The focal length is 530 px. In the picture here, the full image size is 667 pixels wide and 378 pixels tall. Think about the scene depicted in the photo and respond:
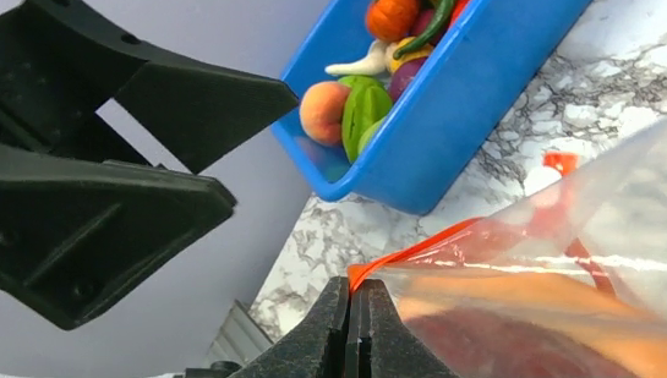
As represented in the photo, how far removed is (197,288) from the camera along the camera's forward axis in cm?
78.8

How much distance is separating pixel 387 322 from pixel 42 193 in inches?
5.08

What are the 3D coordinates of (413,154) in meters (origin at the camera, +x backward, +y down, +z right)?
(-0.505, -0.032, 0.076)

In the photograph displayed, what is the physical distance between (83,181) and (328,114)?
1.580 feet

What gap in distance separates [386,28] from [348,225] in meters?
0.25

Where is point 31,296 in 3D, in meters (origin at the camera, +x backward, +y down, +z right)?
(-0.187, 0.037, -0.103)

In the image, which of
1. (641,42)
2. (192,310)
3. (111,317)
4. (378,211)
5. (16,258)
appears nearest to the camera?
(16,258)

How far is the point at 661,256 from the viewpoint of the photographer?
0.35 meters

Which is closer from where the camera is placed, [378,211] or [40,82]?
[40,82]

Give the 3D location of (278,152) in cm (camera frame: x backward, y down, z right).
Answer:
(-79.1, -5.3, -7.9)

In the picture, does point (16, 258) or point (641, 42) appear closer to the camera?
point (16, 258)

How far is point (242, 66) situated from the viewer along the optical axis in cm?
74.5

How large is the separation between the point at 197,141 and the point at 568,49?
41.5 centimetres

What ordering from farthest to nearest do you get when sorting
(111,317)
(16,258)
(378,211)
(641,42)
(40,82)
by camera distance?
1. (111,317)
2. (378,211)
3. (641,42)
4. (40,82)
5. (16,258)

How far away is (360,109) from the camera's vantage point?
1.986ft

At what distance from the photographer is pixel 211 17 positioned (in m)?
0.71

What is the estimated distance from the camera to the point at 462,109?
50.4cm

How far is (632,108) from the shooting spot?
429mm

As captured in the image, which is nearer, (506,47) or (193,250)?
(506,47)

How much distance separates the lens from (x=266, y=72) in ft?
2.50

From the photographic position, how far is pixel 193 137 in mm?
249

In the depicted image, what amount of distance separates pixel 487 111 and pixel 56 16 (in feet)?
1.30

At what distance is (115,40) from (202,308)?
62.2cm
